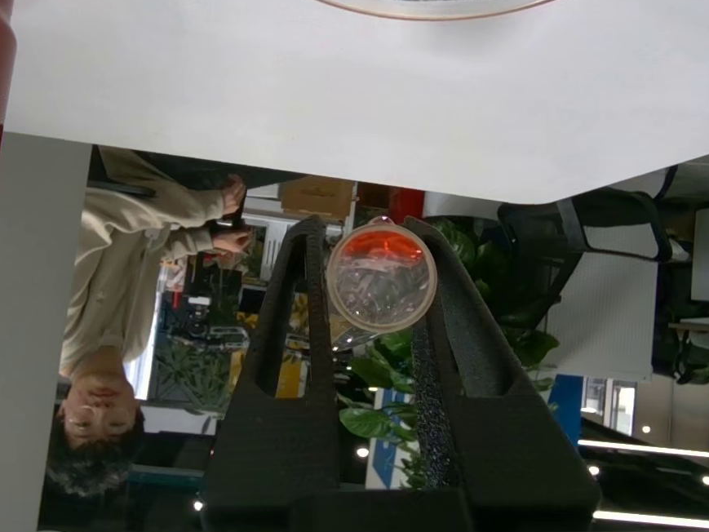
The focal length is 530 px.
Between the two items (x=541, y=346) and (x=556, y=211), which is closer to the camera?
(x=556, y=211)

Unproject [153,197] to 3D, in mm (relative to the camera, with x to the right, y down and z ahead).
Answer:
(-452, -153, 1154)

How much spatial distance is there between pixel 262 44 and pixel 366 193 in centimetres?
349.4

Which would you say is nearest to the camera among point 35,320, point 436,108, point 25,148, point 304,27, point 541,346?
point 304,27

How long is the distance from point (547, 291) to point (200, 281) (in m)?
1.466

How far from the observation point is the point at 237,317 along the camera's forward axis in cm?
290.4

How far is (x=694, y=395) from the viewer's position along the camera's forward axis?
393.6cm

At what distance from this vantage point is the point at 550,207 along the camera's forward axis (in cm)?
206.3

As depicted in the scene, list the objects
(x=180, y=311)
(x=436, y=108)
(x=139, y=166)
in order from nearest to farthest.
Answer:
(x=436, y=108) → (x=139, y=166) → (x=180, y=311)

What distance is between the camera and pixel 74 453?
1122 millimetres

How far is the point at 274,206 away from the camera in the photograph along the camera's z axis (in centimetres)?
281.8

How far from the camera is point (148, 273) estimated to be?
1.368 m

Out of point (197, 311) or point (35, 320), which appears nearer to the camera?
point (35, 320)

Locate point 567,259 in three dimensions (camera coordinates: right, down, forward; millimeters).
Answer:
(784, -24, 1998)

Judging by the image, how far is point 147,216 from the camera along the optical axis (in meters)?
1.149

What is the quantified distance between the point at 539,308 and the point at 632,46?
2029mm

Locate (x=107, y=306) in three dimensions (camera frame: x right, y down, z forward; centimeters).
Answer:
(-59.7, 9.7, 123.3)

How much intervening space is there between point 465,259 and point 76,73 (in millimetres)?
2115

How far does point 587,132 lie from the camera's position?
314mm

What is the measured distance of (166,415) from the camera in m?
3.700

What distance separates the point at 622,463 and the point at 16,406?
179.55 inches

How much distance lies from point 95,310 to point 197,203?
0.353m

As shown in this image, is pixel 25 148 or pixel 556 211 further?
pixel 556 211
